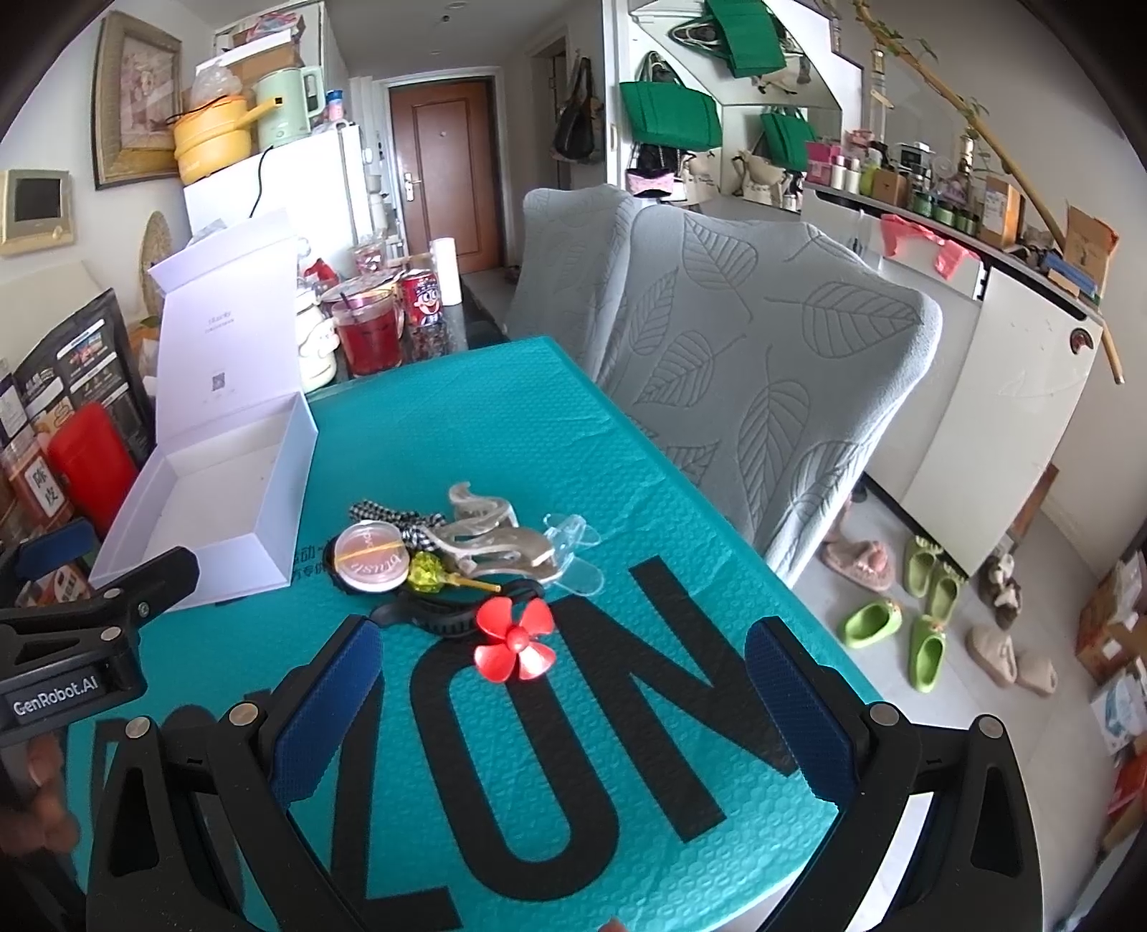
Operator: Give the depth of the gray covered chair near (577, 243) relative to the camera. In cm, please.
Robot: 81.4
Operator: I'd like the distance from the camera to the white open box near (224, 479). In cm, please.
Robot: 39.1
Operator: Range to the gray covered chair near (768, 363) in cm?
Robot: 43.1
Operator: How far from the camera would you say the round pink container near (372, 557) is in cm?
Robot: 26.9
